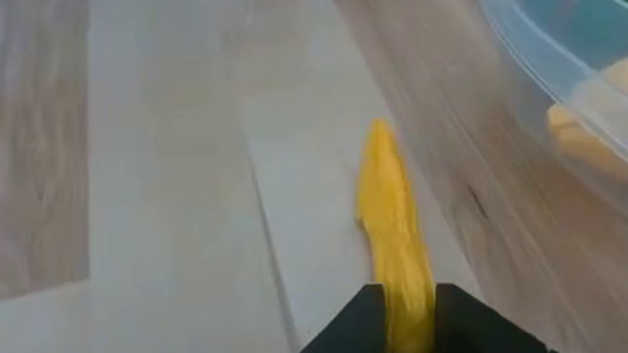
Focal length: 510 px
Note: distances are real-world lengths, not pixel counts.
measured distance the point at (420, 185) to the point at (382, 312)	2.0 inches.
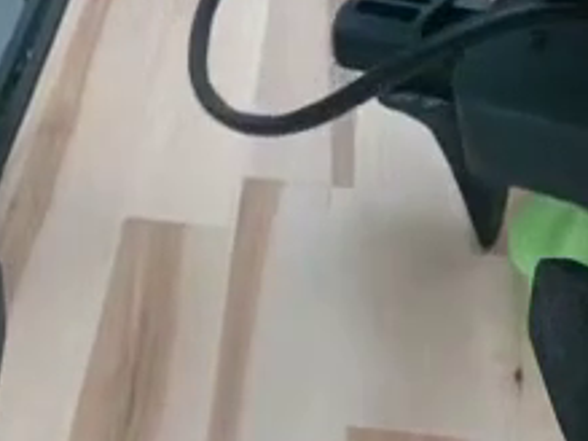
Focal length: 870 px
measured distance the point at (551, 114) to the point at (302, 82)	7.4 inches.
